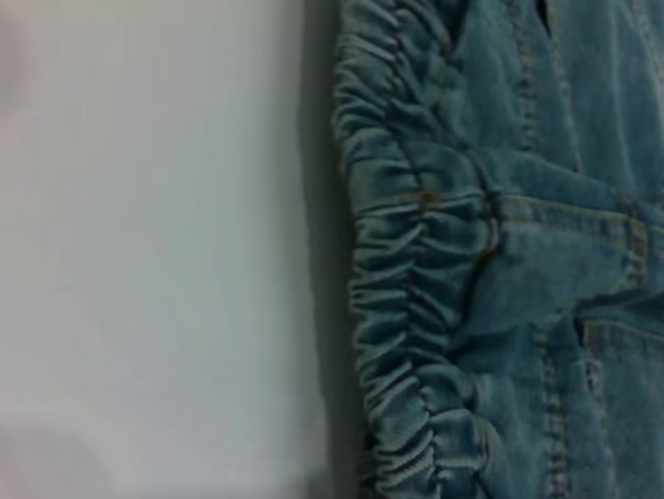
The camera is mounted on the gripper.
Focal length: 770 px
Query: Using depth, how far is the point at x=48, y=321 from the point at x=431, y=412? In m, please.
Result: Approximately 0.107m
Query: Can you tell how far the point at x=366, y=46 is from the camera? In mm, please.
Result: Approximately 251mm
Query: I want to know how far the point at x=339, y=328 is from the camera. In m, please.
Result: Approximately 0.234m
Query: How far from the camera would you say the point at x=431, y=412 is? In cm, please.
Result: Approximately 21.7cm
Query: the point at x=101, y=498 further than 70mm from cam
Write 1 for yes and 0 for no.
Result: 1
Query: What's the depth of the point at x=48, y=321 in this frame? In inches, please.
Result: Approximately 6.6in
